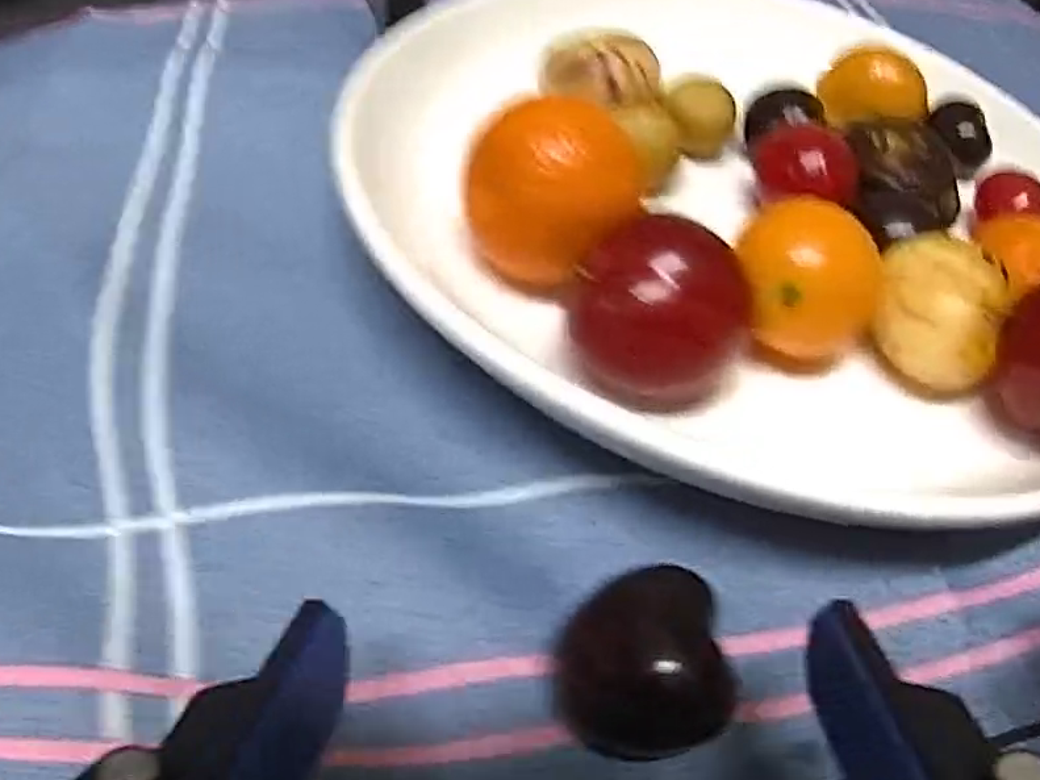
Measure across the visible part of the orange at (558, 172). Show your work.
Actual size ≈ 4.3 cm
Edge pixels: (476, 248), (616, 120)
Apparent size = √((616 − 476)² + (248 − 120)²) = 190 px
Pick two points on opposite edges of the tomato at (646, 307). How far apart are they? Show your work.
Actual size ≈ 3.6 cm
Edge pixels: (575, 288), (748, 334)
Apparent size = √((748 − 575)² + (334 − 288)²) = 179 px
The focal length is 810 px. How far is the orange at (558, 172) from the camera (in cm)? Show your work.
Distance = focal length × actual size / apparent size = 810 × 4.3 / 190 = 18.3 cm
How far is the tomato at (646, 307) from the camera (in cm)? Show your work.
Distance = focal length × actual size / apparent size = 810 × 3.6 / 179 = 16.3 cm
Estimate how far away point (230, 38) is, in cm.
29.2
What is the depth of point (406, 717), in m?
0.130
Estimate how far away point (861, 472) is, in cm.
17.2
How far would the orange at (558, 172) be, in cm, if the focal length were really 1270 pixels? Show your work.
Distance = focal length × actual size / apparent size = 1270 × 4.3 / 190 = 28.7 cm
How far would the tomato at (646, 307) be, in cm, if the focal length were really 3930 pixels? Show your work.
Distance = focal length × actual size / apparent size = 3930 × 3.6 / 179 = 79.0 cm
